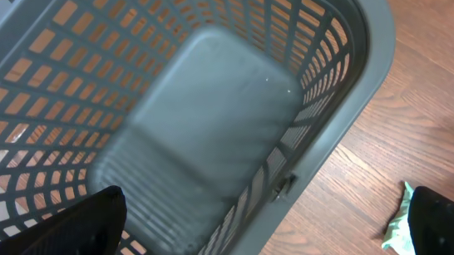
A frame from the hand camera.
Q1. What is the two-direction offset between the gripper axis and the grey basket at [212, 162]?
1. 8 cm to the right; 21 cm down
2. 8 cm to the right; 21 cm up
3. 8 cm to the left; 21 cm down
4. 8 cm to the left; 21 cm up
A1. 3. 8 cm to the left; 21 cm down

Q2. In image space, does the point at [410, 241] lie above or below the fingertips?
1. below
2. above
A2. 1. below

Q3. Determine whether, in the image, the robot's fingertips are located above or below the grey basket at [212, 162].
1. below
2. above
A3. 1. below

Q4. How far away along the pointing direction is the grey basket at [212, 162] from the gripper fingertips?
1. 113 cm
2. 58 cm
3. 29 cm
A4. 3. 29 cm

